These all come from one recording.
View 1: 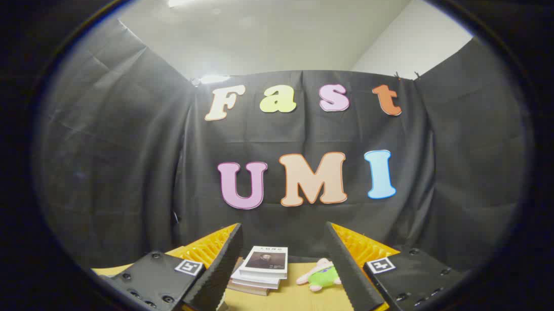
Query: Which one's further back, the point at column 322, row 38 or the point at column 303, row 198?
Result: the point at column 322, row 38
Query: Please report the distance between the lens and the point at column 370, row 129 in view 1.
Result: 90.6 cm
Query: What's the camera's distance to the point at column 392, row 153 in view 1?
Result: 82.4 cm
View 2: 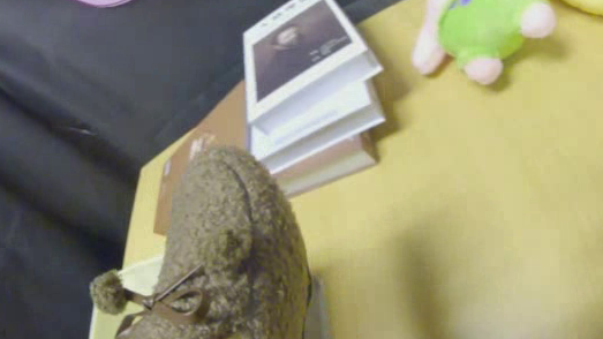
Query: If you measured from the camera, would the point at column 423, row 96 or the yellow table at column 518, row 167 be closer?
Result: the yellow table at column 518, row 167
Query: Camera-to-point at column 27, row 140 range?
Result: 81.3 cm
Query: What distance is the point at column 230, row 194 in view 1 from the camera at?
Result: 97.4 cm
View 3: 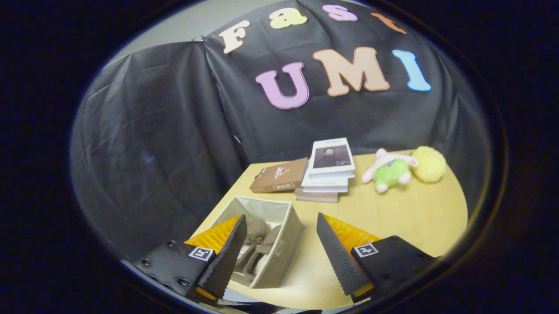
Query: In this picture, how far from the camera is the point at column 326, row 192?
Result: 48.6 cm
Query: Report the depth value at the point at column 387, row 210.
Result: 36.2 cm
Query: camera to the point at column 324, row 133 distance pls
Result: 83.8 cm
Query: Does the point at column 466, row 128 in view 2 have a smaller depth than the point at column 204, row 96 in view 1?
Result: yes
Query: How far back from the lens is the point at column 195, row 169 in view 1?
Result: 105.5 cm
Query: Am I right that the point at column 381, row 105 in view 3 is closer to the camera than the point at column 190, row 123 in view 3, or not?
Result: yes
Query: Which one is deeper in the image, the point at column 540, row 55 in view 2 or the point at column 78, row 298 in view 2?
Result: the point at column 78, row 298 in view 2
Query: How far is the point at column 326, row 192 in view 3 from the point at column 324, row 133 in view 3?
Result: 49.1 cm
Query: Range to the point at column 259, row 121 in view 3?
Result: 96.7 cm
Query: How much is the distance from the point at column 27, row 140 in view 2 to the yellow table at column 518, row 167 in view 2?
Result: 105.6 cm
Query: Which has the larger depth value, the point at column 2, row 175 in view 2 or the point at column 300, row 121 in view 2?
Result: the point at column 2, row 175 in view 2
